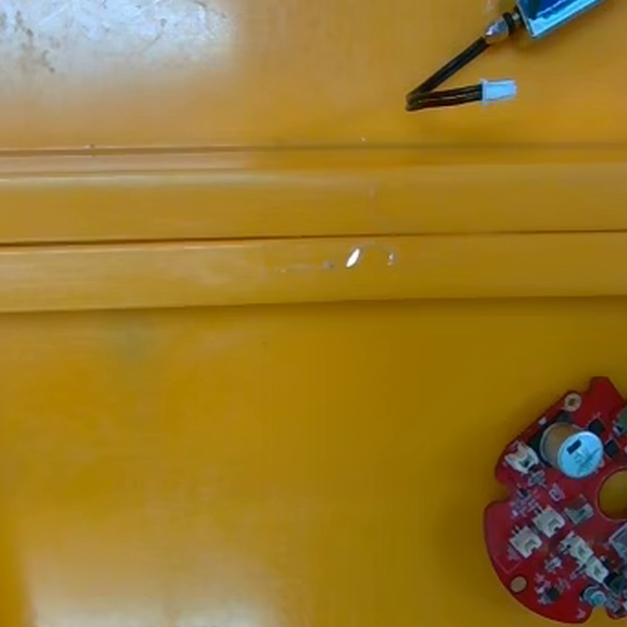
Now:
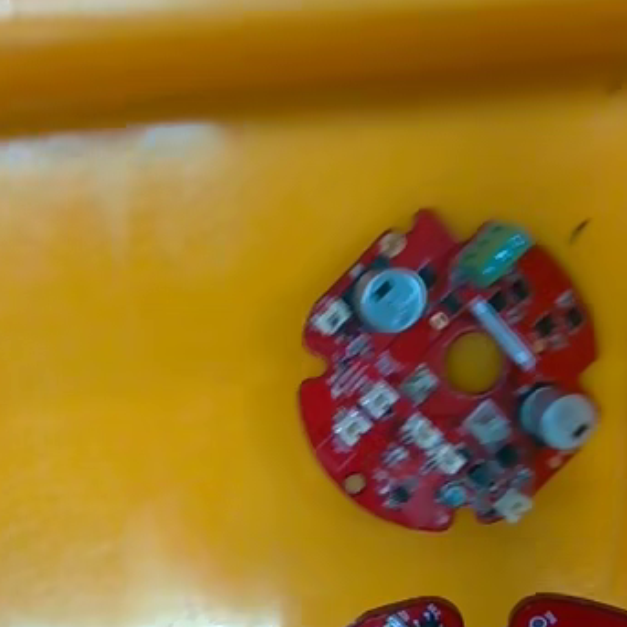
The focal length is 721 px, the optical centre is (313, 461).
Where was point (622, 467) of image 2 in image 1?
out of view
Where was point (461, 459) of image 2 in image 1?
[606, 570]
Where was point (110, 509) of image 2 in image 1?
[307, 587]
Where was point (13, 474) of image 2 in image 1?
[233, 555]
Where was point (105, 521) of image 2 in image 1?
[300, 597]
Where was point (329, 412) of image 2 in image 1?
[508, 528]
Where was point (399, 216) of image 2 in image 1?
[578, 379]
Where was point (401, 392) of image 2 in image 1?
[565, 516]
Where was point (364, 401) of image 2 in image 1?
[536, 521]
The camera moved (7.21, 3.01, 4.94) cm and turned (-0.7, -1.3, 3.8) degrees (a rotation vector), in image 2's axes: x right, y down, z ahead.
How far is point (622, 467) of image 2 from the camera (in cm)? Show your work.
Same point in image 1: out of view, so can't triangulate
Depth ≈ 23.3 cm
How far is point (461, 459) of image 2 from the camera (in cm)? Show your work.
Same point in image 1: (606, 570)
Lens distortion: small
With the camera's turn undone = (606, 570) rotated by (0.7, 1.3, -3.8) degrees = (631, 542)
Disparity in x = 631 − 461 = 170 px
Pixels from centre = 631 − 313 = 318 px
Depth = (focal length × move right − pixels from centre × move ahead) / disparity = (721 × 7.21 − 318 × 4.94) / 170 = (5198.41 − 1570.92) / 170 = 3627.49 / 170 = 21.3 cm
